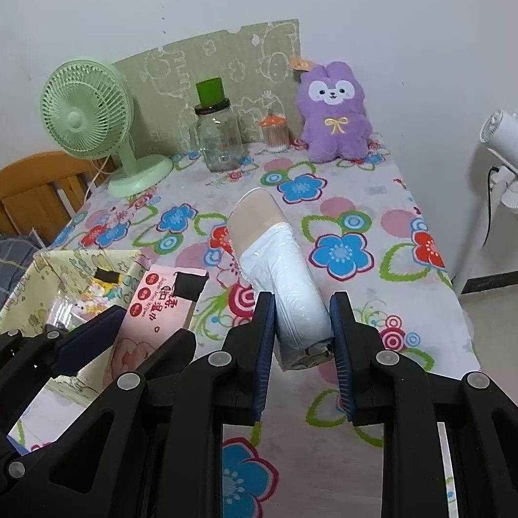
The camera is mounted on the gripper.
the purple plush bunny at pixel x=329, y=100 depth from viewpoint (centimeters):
54
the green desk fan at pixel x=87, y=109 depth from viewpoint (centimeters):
41
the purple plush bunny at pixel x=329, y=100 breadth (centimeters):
12
